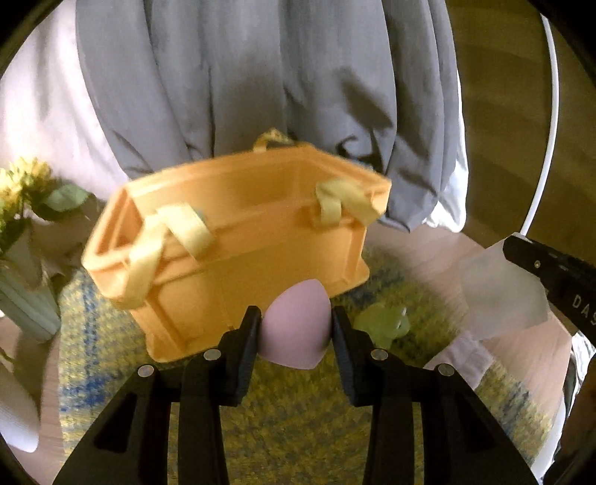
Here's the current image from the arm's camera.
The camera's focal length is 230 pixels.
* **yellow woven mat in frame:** Yes
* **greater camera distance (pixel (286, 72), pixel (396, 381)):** pixel (286, 72)
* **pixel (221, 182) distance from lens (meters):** 0.298
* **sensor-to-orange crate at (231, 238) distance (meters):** 0.157
